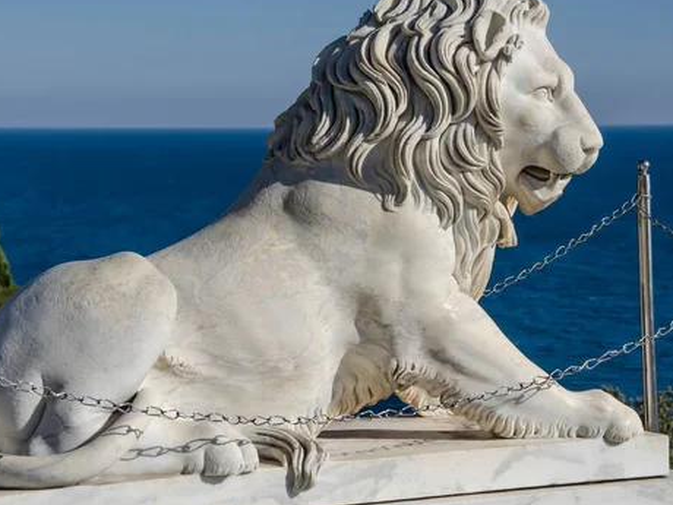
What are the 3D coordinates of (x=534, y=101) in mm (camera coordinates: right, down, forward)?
(695, -528, 5698)

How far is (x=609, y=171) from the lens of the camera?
203 feet

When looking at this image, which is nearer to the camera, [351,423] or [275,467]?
[275,467]

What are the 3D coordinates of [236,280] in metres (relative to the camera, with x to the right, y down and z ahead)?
(-0.33, 0.09, 5.35)

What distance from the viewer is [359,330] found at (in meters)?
5.53

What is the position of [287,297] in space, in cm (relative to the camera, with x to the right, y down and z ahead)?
(-16, 15, 538)

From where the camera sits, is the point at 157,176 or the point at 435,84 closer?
the point at 435,84

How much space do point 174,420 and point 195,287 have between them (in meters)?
0.45

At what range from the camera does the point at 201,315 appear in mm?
5328

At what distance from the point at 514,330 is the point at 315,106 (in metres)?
17.0

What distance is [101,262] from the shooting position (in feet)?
17.5

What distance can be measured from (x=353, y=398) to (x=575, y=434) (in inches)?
30.9

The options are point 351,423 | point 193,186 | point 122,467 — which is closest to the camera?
point 122,467

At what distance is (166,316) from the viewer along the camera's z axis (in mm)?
5217

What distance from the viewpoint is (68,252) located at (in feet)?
131

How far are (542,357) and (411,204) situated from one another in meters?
15.1

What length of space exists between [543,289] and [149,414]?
23.3 m

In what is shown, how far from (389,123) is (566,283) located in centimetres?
2354

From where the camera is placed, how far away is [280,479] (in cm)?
521

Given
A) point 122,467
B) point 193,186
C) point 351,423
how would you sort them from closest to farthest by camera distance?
1. point 122,467
2. point 351,423
3. point 193,186

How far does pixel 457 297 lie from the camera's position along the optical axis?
5.56m

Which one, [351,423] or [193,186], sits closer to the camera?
[351,423]

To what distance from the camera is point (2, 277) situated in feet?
48.4
